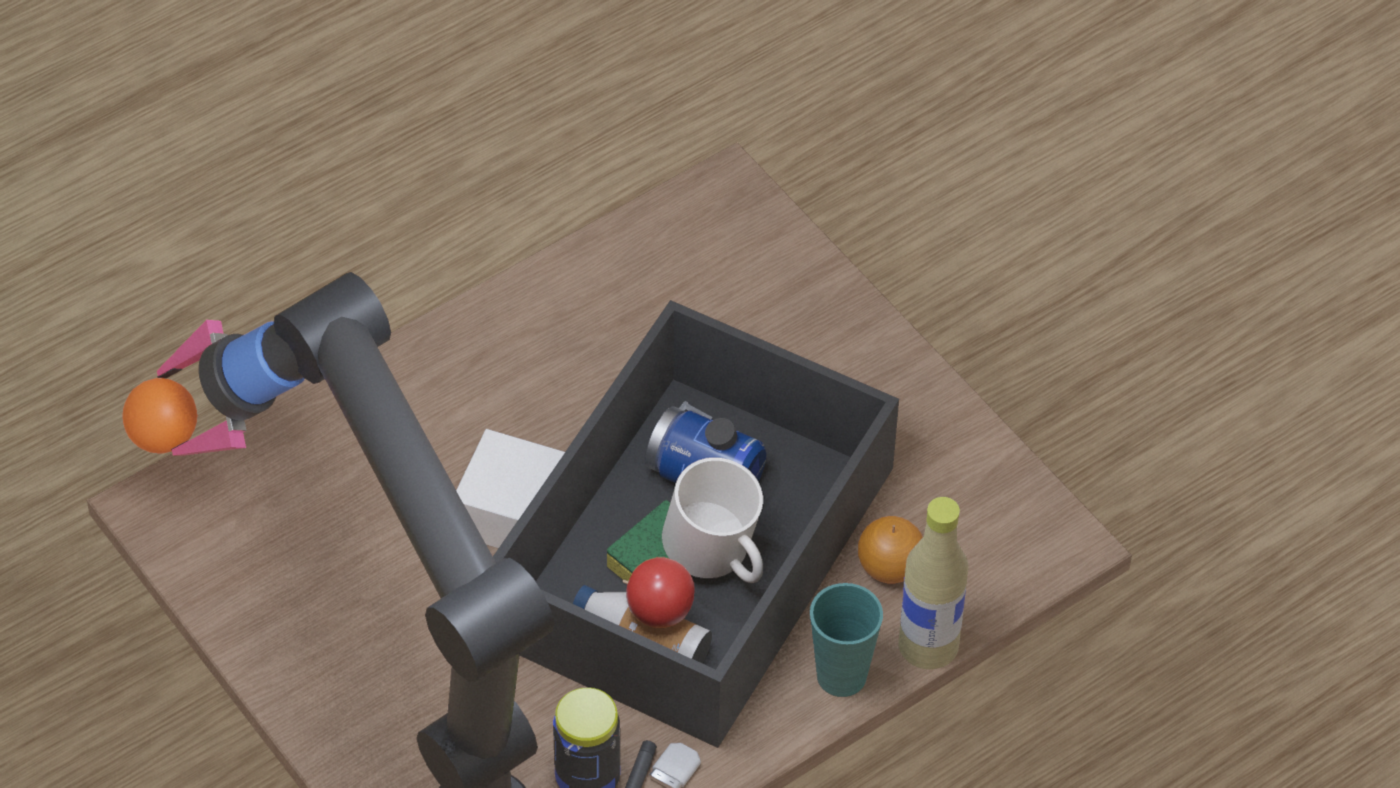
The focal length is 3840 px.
How far off is the bottle at pixel (934,591) from the cup at pixel (844,636) (feet)?
0.4
Depth of point (895,146) from the viewer (feet)?
17.3
From this vantage point, how far off is the jar at pixel (586,740) (feet)?
11.8
the camera and the mug at pixel (714,520) less than 27ft apart? Answer yes or no.
Yes.
Which is the more faraway one, point (499,248) or the cup at pixel (844,636)?
point (499,248)
